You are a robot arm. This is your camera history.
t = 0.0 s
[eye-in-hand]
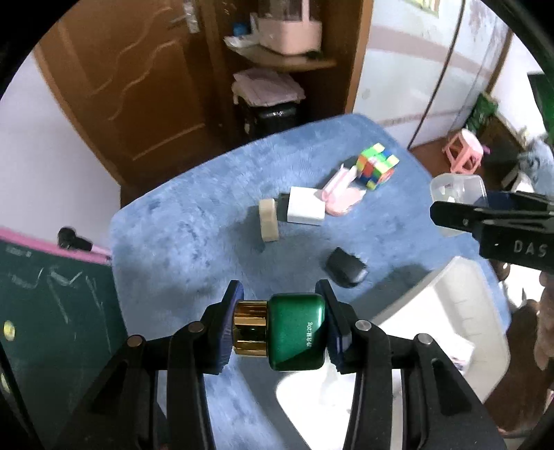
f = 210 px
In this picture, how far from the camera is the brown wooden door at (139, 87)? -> 28.8 inches.
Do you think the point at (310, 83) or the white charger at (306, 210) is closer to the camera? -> The white charger at (306, 210).
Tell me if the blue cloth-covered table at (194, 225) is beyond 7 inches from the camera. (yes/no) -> Yes.
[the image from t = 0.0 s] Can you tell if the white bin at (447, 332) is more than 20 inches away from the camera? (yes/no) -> No.
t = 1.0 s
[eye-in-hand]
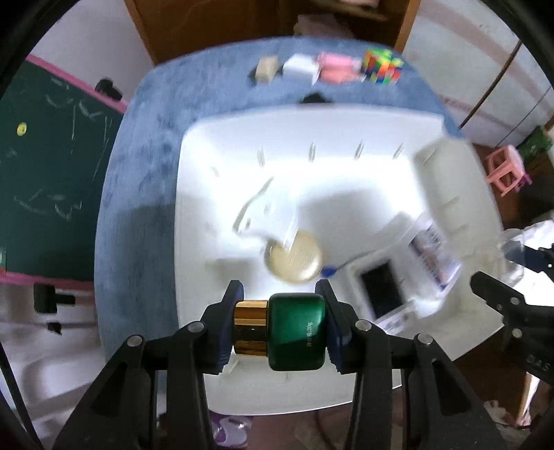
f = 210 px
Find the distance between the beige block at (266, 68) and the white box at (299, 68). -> 2.1 inches.
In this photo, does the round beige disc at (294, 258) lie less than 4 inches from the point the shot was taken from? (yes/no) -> No.
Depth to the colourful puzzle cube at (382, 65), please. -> 9.9 inches.
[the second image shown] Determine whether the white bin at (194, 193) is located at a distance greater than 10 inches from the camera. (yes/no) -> No.
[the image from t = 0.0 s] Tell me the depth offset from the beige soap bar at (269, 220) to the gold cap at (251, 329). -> -8.3 inches.
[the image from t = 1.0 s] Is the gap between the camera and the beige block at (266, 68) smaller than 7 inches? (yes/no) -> No.
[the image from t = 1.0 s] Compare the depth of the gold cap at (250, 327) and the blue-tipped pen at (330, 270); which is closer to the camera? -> The gold cap.
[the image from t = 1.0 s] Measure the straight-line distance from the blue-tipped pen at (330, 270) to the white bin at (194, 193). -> 6.0 inches.
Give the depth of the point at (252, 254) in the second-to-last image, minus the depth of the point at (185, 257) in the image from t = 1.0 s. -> 6.4 inches.
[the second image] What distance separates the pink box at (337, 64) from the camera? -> 10.6 inches.
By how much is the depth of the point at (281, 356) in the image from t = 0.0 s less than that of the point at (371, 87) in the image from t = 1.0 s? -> 8.2 inches.
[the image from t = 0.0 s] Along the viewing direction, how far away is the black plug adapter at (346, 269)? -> 11.0 inches.
